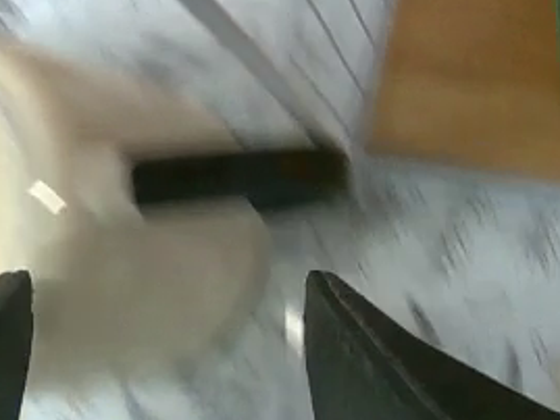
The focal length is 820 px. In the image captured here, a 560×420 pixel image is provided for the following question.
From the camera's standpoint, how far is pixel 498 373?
21.9 centimetres

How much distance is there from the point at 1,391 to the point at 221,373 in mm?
122

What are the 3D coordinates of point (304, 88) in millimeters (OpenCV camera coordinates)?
(7, -36, 243)

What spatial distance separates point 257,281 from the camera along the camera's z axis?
0.766 ft

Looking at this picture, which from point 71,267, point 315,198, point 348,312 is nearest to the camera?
point 348,312

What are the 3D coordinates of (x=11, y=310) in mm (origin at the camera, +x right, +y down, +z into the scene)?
(-43, 16, 127)

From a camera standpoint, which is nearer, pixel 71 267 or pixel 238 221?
pixel 71 267

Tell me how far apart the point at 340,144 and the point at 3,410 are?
0.453ft

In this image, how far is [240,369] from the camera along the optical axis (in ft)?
0.778

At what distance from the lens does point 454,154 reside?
216 mm

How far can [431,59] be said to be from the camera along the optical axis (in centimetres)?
21.9

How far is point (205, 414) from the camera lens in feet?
0.781

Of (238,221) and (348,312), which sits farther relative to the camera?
(238,221)

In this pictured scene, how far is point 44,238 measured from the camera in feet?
0.505

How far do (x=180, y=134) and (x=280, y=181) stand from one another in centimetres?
2.5

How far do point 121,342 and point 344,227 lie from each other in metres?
0.077

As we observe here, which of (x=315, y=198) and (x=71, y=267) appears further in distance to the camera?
(x=315, y=198)

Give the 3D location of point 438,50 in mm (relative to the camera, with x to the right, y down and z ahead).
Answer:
(41, -42, 219)

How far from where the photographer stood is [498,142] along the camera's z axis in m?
0.213

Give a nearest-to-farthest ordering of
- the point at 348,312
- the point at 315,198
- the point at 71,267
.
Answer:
the point at 348,312, the point at 71,267, the point at 315,198

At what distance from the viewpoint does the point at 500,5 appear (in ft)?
0.709

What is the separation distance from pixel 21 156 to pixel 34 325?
3.4cm

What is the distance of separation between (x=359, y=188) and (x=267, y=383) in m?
0.061
